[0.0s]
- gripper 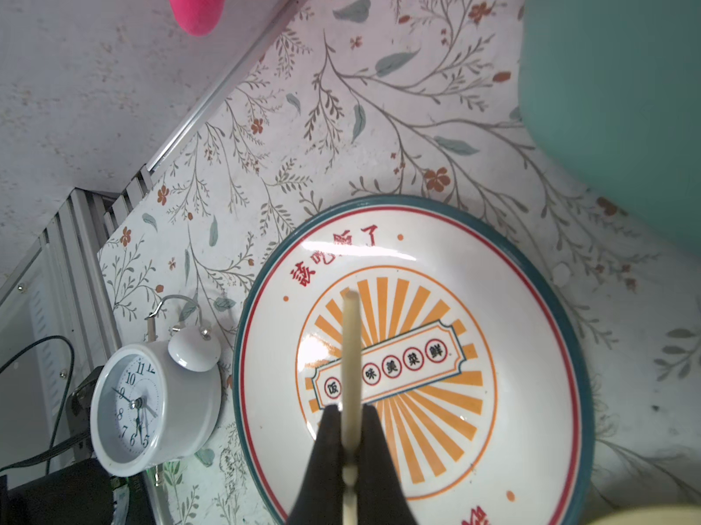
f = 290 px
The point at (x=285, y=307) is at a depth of 20.8 centimetres.
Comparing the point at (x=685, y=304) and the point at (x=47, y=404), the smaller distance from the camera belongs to the point at (x=685, y=304).
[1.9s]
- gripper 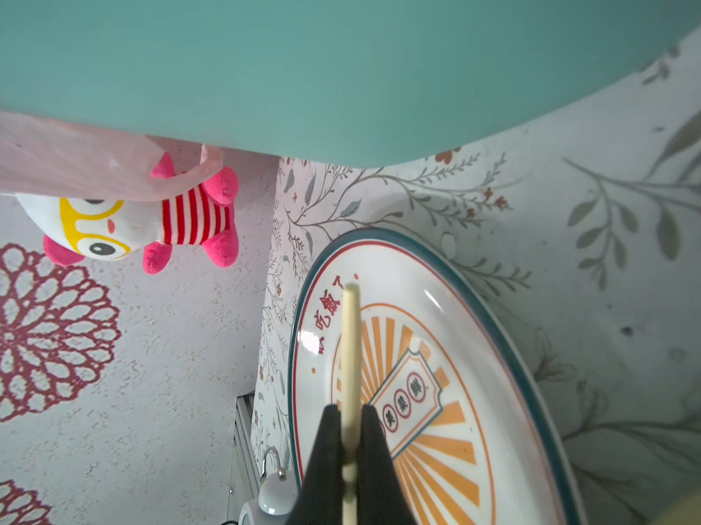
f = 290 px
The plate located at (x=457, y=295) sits 11.4 centimetres from the camera.
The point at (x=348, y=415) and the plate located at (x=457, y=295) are 5.9 centimetres apart.
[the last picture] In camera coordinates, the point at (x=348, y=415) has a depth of 8.2 centimetres.
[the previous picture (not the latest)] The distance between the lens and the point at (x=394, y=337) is 18.2 centimetres.
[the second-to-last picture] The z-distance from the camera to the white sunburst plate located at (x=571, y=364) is 13.3 centimetres.
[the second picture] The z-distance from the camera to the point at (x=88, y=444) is 42.2 centimetres.
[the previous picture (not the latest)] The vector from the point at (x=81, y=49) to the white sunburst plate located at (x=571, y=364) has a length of 44.4 centimetres.
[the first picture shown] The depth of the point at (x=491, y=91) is 18.1 centimetres.
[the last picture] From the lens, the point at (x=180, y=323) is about 44.4 centimetres away.
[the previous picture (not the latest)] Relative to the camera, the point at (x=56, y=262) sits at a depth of 36.1 centimetres.
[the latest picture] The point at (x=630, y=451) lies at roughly 7.9 centimetres from the camera.
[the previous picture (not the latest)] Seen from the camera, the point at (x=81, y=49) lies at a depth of 27.3 centimetres.
